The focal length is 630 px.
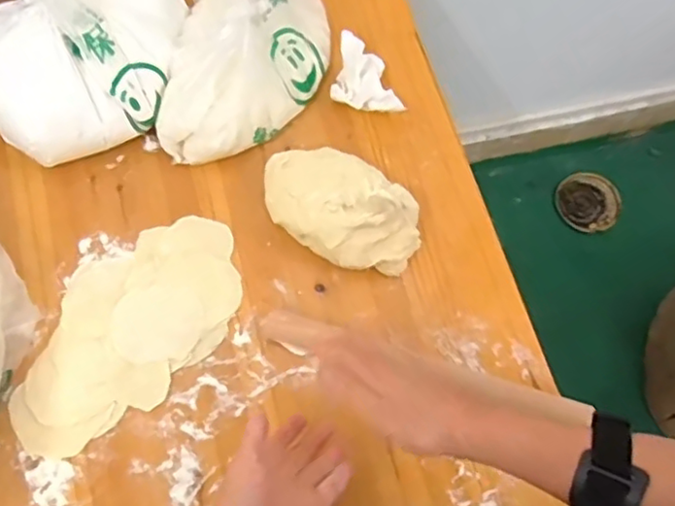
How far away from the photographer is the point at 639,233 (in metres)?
1.472

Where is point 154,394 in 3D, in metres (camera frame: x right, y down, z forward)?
(-0.167, 0.130, 0.557)

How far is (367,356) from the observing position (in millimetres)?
443

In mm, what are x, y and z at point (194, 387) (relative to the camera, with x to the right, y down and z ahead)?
(-131, 123, 560)

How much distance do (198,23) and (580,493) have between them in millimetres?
543

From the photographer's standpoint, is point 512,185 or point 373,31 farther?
point 512,185

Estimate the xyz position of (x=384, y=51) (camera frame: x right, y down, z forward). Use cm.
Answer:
(5.1, -22.1, 72.9)

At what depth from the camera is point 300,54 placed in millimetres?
663

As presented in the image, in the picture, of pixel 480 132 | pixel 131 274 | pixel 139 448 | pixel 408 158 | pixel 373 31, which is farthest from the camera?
pixel 480 132

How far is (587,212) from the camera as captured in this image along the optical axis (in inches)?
57.65

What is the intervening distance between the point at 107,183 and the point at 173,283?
0.137 m

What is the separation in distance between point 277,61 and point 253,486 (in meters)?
0.420

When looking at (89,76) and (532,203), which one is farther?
(532,203)

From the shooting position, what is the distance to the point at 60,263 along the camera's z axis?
608 millimetres

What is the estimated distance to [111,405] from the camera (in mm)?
550

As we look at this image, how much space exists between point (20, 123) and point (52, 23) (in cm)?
9.4

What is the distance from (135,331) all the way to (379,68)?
36.9cm

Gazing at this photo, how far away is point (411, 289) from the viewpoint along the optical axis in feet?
1.995

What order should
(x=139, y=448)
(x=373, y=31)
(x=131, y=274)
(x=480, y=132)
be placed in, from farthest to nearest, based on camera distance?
1. (x=480, y=132)
2. (x=373, y=31)
3. (x=131, y=274)
4. (x=139, y=448)

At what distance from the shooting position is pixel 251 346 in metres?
0.582

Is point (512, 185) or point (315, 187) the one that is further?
point (512, 185)

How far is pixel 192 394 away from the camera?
55.7 cm

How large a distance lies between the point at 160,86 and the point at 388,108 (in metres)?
0.232
